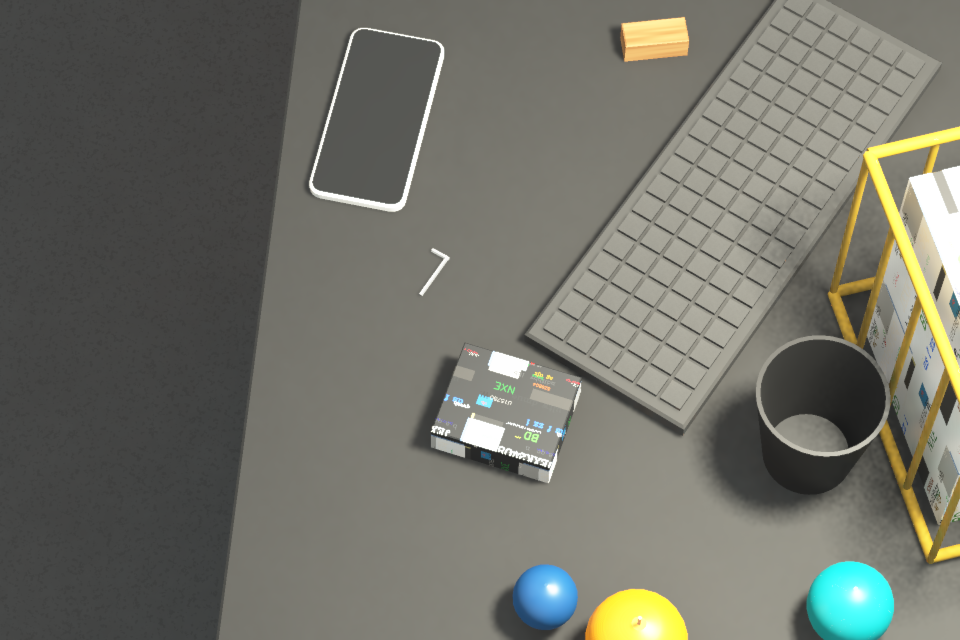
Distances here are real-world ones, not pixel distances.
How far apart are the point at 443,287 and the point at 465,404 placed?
0.358 feet

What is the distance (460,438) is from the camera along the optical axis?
183.7 centimetres

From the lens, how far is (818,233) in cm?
192.8

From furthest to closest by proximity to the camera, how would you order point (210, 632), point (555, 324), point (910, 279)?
point (210, 632) → point (555, 324) → point (910, 279)

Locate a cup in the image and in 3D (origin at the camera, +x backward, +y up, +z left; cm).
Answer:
[818,411], at (-186.8, -6.3, -23.2)

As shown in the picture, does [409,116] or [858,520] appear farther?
[409,116]

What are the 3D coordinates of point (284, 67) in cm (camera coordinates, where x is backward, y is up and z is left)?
(-283.1, 26.2, 20.3)

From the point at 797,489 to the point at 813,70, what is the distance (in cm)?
33.1

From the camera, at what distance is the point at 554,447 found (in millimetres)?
1835

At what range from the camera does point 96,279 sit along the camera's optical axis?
271.4 centimetres

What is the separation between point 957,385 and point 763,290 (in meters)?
0.26

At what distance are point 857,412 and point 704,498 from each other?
118 millimetres

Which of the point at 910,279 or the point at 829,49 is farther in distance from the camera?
the point at 829,49

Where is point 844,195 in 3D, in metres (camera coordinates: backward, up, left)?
(-1.942, 0.089, -0.259)

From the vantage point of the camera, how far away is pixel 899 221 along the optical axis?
1.72m

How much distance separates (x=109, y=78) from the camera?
111.14 inches

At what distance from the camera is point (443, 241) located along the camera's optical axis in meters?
1.94

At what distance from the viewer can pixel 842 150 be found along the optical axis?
1955 millimetres

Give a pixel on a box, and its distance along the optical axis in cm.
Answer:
[506,412], 184.6 cm
